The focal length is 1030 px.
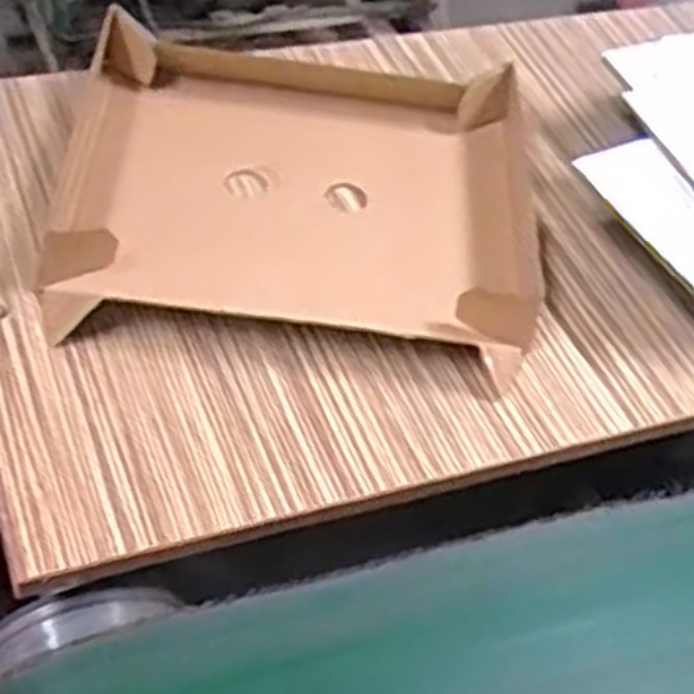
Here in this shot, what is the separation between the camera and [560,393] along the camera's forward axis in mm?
649

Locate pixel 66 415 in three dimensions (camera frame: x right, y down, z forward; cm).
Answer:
(-16.1, 3.9, 58.3)

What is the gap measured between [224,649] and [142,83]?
44.2 cm

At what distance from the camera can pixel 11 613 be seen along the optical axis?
0.55 m

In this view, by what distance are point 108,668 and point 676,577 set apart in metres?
0.34

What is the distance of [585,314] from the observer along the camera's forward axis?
0.69m

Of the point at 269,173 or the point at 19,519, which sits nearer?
the point at 19,519

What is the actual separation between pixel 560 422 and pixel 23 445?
31.9cm

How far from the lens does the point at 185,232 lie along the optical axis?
0.69m

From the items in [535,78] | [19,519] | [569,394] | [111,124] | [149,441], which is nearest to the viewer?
[19,519]

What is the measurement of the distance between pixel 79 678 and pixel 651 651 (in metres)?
0.32

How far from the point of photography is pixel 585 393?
65.1cm

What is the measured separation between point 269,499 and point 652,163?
34.9 cm

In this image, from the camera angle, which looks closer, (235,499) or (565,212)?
(235,499)

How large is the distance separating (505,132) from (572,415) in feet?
0.85

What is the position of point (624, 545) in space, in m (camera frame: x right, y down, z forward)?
(0.167, 0.120, 0.626)

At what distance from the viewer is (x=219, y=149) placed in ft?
2.44

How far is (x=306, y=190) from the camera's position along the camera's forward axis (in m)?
0.74

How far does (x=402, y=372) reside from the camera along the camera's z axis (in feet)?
2.08

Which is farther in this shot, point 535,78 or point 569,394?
point 535,78

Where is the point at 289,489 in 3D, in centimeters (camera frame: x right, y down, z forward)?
(-3.2, 7.9, 56.8)

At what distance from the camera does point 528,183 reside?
0.76 meters

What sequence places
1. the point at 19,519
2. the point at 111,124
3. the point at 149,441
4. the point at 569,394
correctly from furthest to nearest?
the point at 111,124 → the point at 569,394 → the point at 149,441 → the point at 19,519
